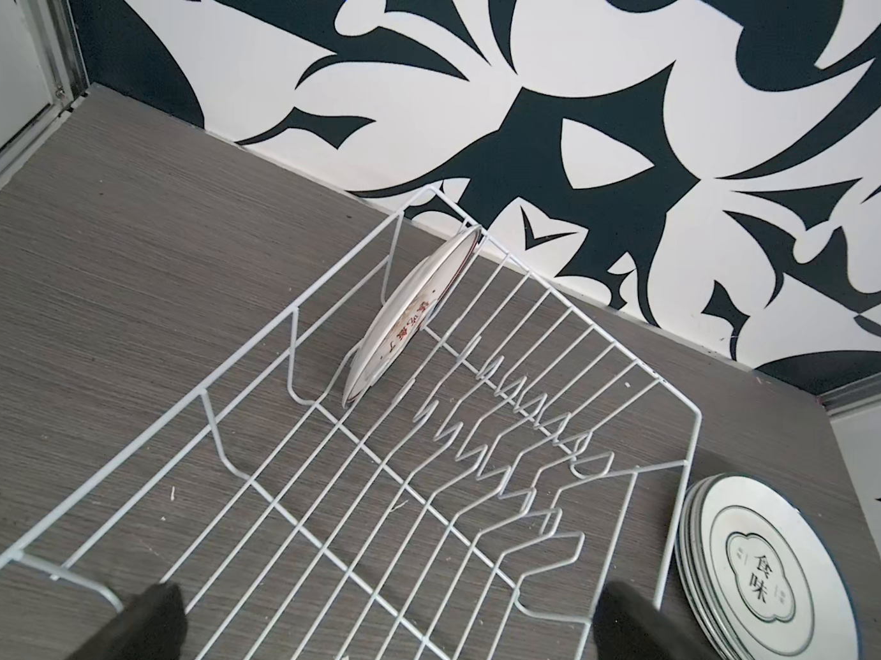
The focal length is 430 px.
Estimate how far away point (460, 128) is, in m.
0.495
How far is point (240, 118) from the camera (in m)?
0.530
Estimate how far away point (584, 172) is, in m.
0.510
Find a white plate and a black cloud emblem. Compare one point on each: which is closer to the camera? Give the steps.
White plate: pixel (400, 317), depth ≈ 28.1 cm
Black cloud emblem: pixel (764, 581), depth ≈ 44.7 cm
Depths: 28.1 < 44.7
Answer: white plate
